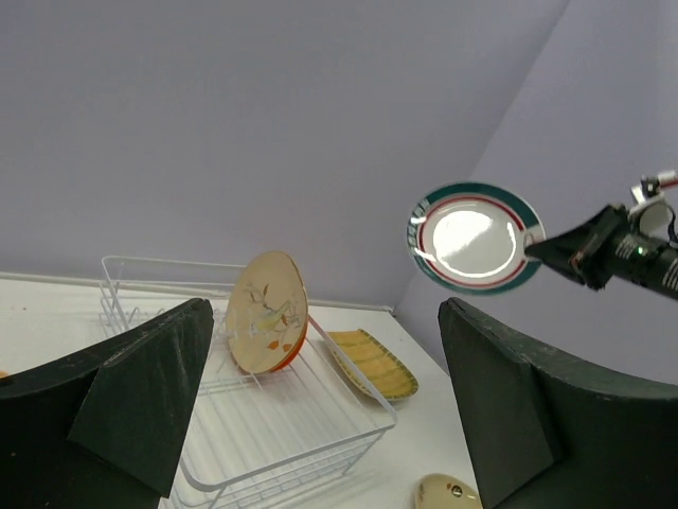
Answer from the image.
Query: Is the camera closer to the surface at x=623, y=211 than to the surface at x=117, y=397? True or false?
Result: False
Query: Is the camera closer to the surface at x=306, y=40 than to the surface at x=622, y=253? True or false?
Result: False
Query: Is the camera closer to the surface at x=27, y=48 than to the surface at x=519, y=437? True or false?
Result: False
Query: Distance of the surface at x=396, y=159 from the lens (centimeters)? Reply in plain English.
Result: Measured from the camera, the surface at x=396, y=159 is 94.6 centimetres away.
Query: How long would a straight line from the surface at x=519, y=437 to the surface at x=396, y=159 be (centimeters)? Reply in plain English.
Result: The estimated distance from the surface at x=396, y=159 to the surface at x=519, y=437 is 90.4 centimetres.
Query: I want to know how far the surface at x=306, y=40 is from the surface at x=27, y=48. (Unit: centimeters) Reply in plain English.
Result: The distance of the surface at x=306, y=40 from the surface at x=27, y=48 is about 40.3 centimetres.
